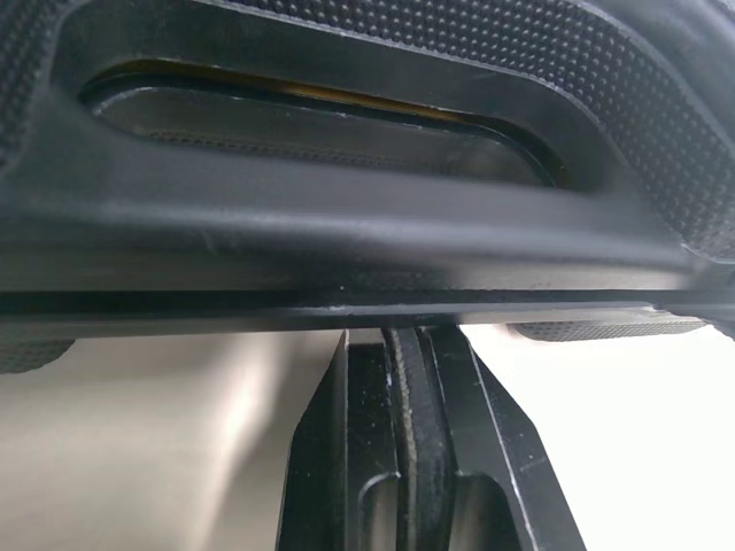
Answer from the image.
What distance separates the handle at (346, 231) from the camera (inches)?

The depth is 2.2 in.

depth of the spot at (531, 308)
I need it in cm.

It's about 7.1 cm away.

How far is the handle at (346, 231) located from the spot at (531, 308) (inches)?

1.3 in

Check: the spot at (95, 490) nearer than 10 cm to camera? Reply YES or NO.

YES.

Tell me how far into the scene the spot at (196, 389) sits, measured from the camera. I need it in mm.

Around 88 mm.

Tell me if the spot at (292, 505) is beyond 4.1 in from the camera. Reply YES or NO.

NO.

